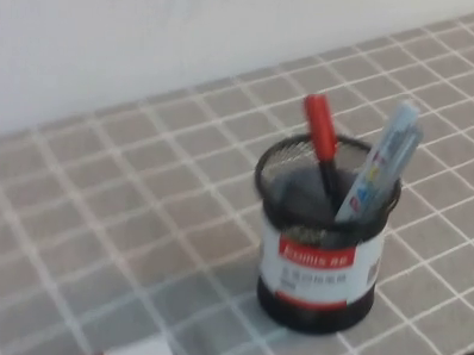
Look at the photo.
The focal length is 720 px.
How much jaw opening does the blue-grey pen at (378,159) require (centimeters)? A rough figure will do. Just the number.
2

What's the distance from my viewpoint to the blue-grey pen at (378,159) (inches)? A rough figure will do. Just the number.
17

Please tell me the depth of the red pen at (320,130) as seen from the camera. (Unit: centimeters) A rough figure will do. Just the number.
45

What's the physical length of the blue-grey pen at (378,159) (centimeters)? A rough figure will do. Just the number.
8

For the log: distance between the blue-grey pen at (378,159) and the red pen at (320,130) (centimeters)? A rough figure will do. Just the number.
4

